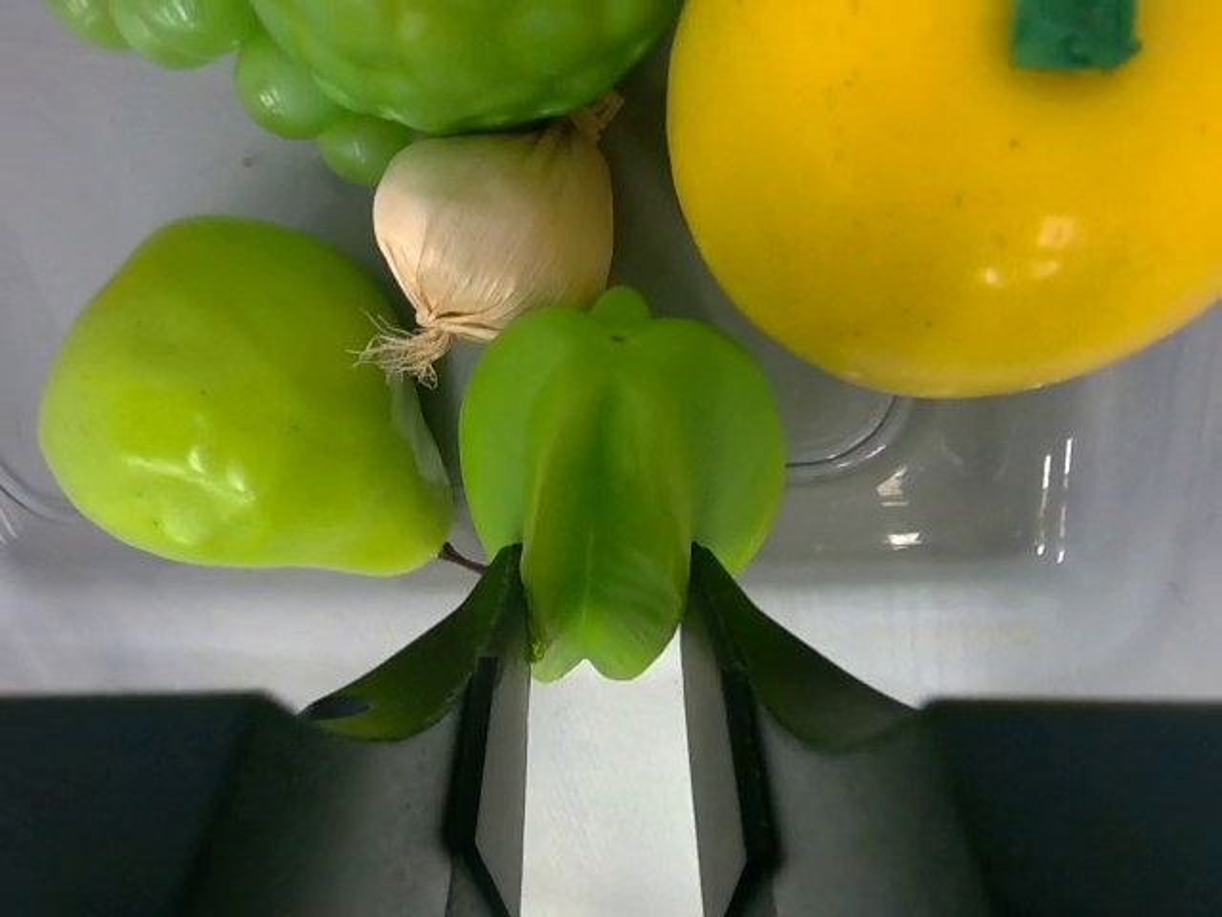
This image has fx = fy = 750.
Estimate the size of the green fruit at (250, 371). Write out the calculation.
Real span ≈ 7.1 cm
Endpoints: (239, 566), (259, 223)
Span in the image = √((259 − 239)² + (566 − 223)²) = 344 px
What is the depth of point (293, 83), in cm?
12.6
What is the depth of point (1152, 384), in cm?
14.4
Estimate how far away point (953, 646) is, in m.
0.181
